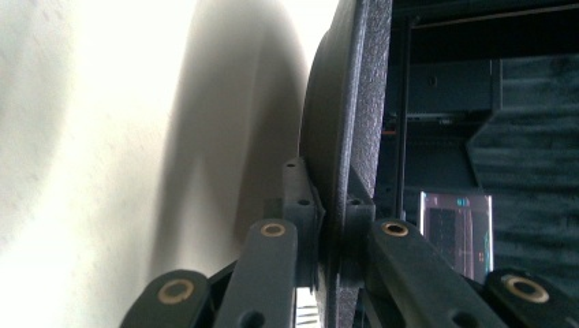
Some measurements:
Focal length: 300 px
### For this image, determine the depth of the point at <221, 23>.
Approximately 0.132 m

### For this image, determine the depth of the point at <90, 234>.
Approximately 0.082 m

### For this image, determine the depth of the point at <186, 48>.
Approximately 0.112 m

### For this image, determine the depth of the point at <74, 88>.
Approximately 0.076 m

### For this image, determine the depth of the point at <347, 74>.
Approximately 0.079 m

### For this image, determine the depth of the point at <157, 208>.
Approximately 0.104 m

